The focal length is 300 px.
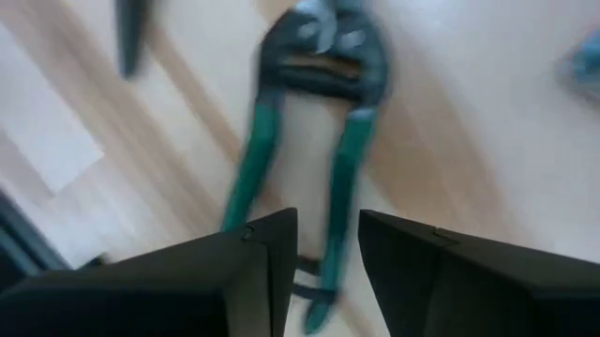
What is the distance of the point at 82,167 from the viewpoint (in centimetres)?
13.0

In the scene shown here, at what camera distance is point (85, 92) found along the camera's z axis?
12.2cm

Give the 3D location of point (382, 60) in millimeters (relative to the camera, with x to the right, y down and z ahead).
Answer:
(28, -38, 103)

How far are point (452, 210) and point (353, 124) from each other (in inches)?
2.08

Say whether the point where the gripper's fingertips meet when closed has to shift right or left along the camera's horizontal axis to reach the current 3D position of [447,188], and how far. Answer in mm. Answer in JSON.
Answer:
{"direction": "right", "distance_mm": 46}

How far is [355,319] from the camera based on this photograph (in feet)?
0.44

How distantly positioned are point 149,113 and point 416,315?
11.6 centimetres

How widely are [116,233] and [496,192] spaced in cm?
15.9

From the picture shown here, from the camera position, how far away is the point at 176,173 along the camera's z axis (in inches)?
4.97

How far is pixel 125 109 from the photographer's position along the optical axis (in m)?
0.12

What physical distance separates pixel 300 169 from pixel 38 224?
0.12m

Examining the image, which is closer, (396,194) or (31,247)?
(396,194)

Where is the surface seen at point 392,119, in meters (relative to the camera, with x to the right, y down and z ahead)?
(0.034, -0.019, 0.112)

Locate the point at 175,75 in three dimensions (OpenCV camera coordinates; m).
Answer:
(-0.048, -0.037, 0.117)

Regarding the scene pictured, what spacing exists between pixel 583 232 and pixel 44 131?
22.0 cm

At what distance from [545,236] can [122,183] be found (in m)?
0.17

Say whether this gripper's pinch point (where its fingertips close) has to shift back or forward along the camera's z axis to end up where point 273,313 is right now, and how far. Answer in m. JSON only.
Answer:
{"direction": "back", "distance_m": 0.042}

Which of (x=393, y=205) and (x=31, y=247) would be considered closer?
(x=393, y=205)

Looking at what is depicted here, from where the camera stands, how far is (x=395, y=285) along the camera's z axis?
0.243 ft

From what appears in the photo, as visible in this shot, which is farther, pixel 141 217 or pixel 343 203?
pixel 141 217

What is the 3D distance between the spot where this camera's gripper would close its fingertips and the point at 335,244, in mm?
10

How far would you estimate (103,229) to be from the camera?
0.14 metres

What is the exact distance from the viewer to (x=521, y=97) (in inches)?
4.17

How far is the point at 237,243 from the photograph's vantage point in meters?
0.06

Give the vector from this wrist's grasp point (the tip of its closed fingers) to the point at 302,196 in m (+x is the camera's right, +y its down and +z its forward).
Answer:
(-0.010, -0.008, 0.014)
